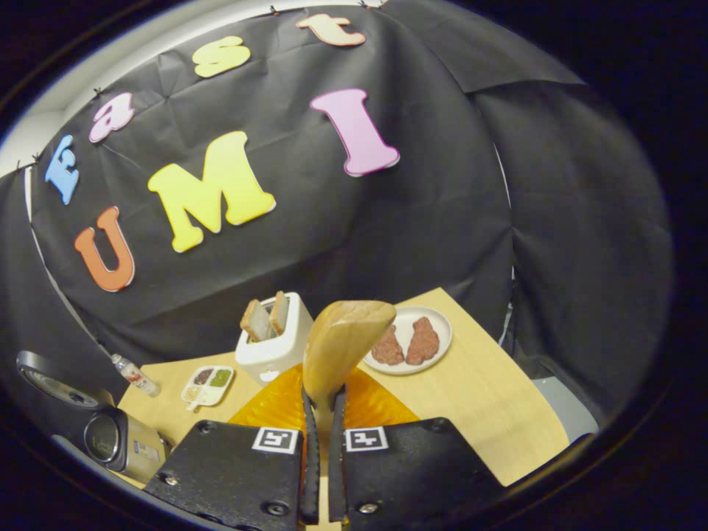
Please identify which of the point at x=133, y=184 and the point at x=360, y=337 is nearest the camera.
Answer: The point at x=360, y=337
What depth does the camera see the point at x=173, y=257 at in inches?
Answer: Roughly 22.9 inches
which is nearer, the point at x=346, y=139 or the point at x=490, y=192
Answer: The point at x=346, y=139
Need depth of the point at x=214, y=407 from the camera. Report lengths in inches.
Answer: Roughly 15.5 inches
depth of the point at x=380, y=170
Report lengths in inches.
Answer: Roughly 24.7 inches
What's the distance between the point at x=380, y=170 and the point at x=360, y=337 in inches?
Answer: Roughly 25.2 inches
